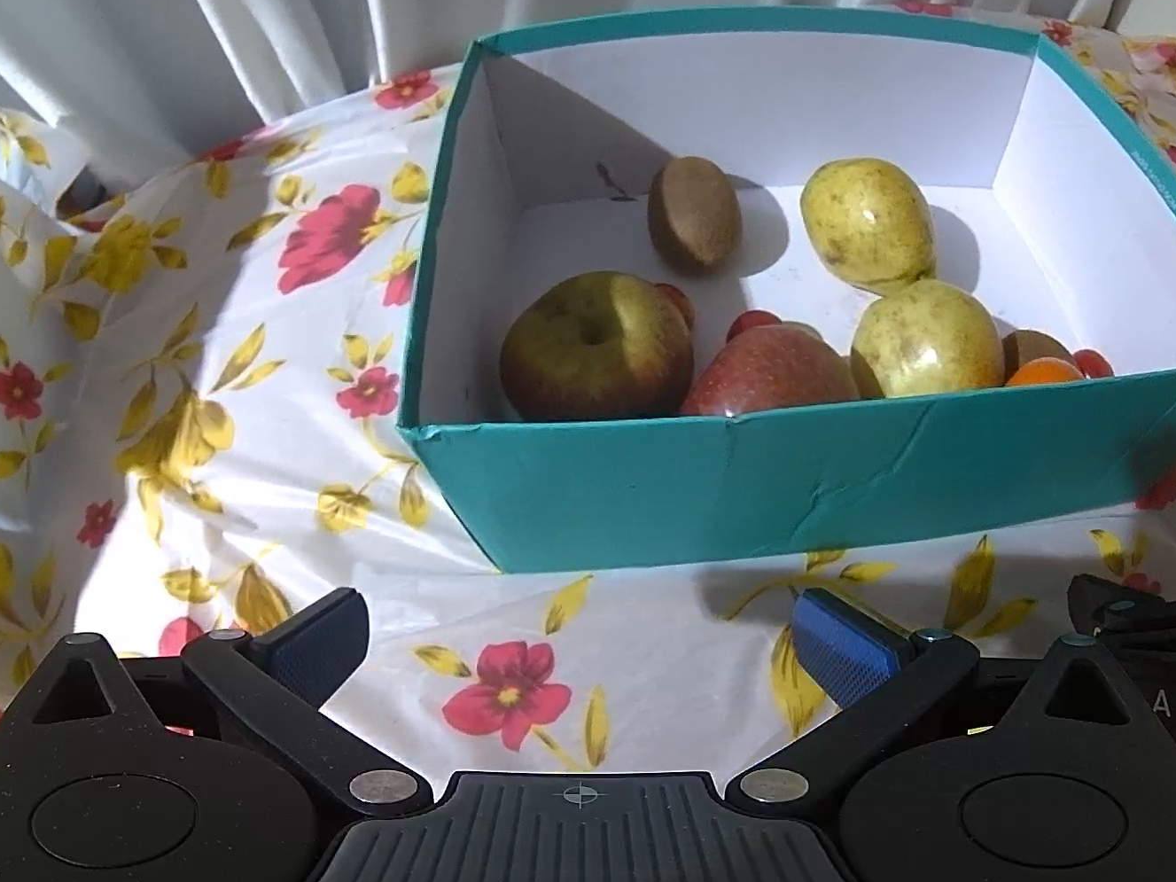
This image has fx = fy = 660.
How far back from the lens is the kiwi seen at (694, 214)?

27.7 cm

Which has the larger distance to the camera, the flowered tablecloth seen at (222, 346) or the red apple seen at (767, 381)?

the flowered tablecloth

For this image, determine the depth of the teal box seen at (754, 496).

17.9 cm

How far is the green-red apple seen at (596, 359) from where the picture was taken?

21.7 cm

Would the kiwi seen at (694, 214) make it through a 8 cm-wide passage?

yes

